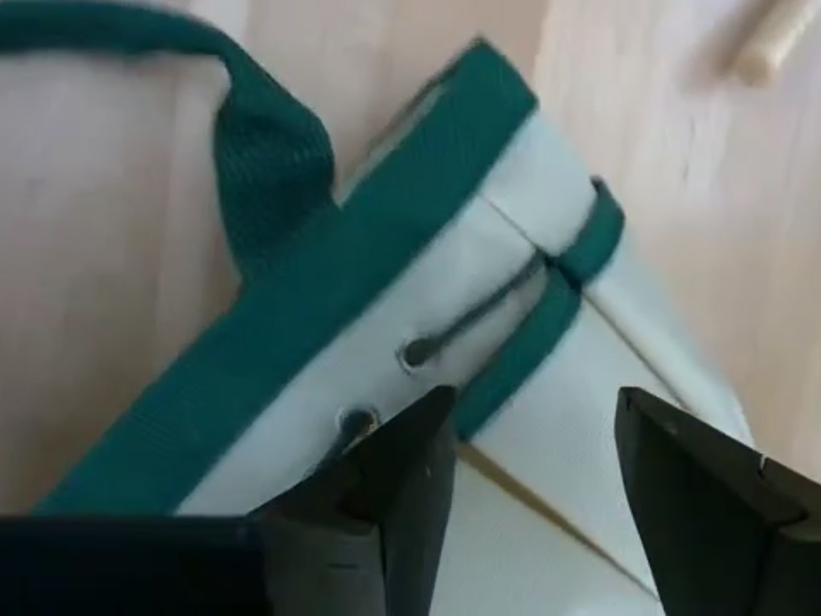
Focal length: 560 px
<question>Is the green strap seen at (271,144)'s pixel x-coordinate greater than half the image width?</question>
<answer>no</answer>
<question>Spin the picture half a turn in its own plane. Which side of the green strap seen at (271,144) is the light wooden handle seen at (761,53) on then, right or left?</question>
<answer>left</answer>
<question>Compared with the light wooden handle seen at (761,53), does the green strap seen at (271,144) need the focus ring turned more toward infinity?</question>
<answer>no</answer>
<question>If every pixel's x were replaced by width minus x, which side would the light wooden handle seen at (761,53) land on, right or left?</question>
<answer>left</answer>
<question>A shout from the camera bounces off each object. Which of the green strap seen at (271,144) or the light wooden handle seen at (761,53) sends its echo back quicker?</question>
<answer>the green strap</answer>
